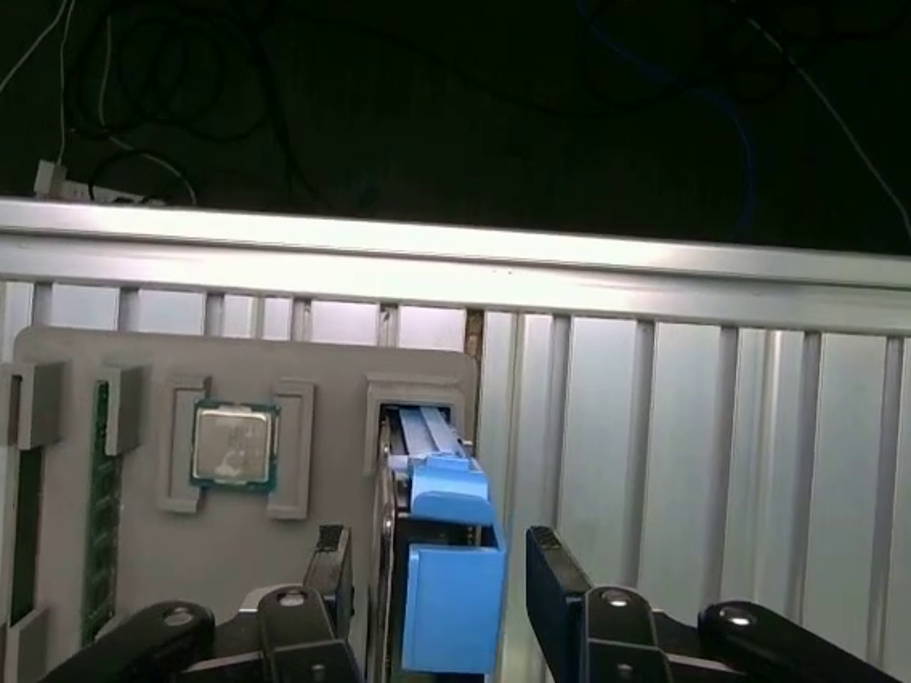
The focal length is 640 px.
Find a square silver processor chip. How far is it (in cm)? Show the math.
Location: (233, 449)
Edges: (231, 484), (236, 406)
Size in the image = √((236 − 231)² + (484 − 406)²) = 78 px
True size ≈ 3.4 cm
Depth = focal length × true size ÷ size in the image = 640 × 3.4 ÷ 78 = 27.9 cm
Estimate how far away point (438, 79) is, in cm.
112.9
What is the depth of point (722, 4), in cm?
113.3
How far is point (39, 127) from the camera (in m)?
1.129
